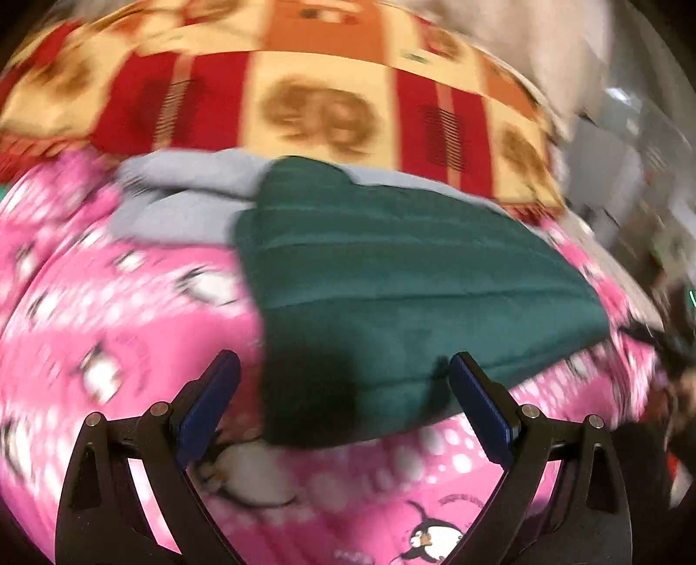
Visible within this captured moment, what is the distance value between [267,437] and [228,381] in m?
0.047

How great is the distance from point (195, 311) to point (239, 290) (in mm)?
45

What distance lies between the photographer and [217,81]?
319 millimetres

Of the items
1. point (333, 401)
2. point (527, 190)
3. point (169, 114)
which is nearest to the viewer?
point (333, 401)

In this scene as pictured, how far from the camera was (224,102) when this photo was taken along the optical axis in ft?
1.093

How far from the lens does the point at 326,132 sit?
0.398 metres

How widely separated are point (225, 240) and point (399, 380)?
0.219 m

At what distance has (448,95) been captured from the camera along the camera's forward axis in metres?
0.451

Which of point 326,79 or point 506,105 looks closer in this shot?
point 326,79

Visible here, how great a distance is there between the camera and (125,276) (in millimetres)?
190

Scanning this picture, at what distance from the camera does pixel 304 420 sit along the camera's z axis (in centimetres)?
11.1

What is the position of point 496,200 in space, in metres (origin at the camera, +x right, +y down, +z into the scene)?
(0.361, -0.200, 0.540)

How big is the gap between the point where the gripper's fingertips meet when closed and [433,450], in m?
0.091

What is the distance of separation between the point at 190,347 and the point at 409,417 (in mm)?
137

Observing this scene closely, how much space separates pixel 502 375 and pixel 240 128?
45.7 cm

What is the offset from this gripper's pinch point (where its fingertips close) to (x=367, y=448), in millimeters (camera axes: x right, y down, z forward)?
(14, 60, 4)

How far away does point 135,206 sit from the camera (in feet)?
0.808

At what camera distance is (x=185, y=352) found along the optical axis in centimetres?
14.4

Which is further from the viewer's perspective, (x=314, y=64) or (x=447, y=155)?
(x=447, y=155)

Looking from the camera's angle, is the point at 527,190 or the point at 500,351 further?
the point at 527,190

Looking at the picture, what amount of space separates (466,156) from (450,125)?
0.077 meters

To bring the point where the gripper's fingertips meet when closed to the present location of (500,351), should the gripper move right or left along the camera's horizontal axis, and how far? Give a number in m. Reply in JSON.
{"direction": "right", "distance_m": 0.092}

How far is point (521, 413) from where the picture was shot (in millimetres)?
66

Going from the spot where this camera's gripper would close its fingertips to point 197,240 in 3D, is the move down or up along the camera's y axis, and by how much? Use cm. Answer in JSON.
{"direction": "up", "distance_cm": 8.0}

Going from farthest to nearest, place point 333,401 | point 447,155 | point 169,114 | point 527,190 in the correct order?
point 527,190, point 447,155, point 169,114, point 333,401

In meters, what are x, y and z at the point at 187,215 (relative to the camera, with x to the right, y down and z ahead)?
(-0.172, -0.076, 0.249)

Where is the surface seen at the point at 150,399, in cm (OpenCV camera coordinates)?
(-11.1, 6.6, 11.2)
